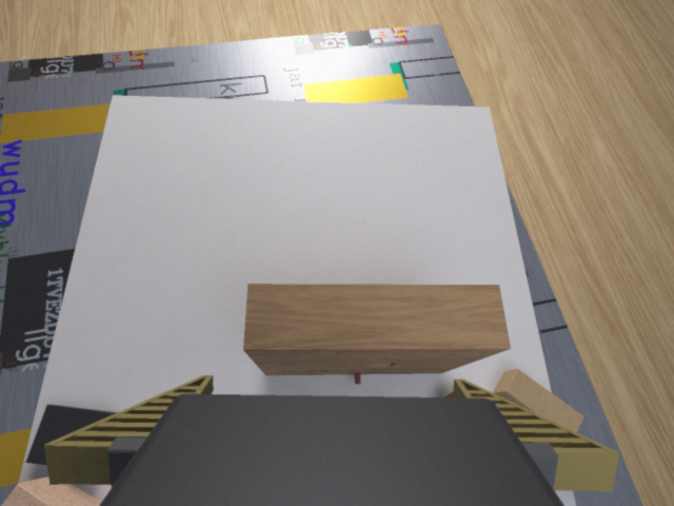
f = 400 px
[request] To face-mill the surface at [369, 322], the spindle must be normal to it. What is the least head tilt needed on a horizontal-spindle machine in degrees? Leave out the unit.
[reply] 90
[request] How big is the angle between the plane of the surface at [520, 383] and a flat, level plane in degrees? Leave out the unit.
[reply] 0
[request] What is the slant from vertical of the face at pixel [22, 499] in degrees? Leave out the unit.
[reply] 90
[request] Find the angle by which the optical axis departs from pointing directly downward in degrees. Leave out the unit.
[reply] 23
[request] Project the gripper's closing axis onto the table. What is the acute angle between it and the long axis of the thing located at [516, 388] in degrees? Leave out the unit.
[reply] 37
